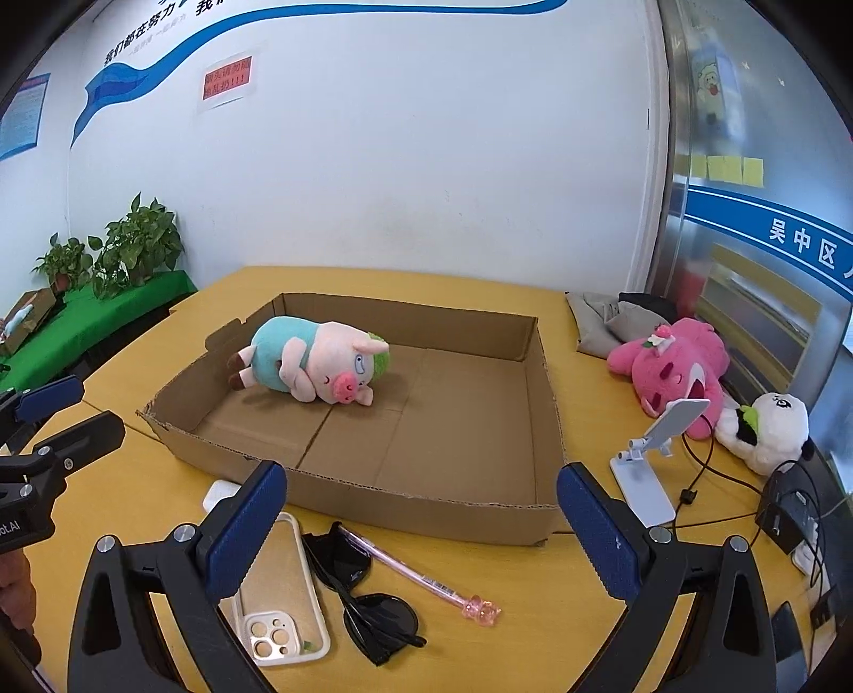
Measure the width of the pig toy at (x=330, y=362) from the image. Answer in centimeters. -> ~10.5 centimeters
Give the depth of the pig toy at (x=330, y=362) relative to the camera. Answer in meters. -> ~0.397 meters
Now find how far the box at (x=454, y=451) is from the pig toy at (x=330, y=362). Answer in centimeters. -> ~18.4 centimeters
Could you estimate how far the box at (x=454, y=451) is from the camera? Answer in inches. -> ~14.6 inches
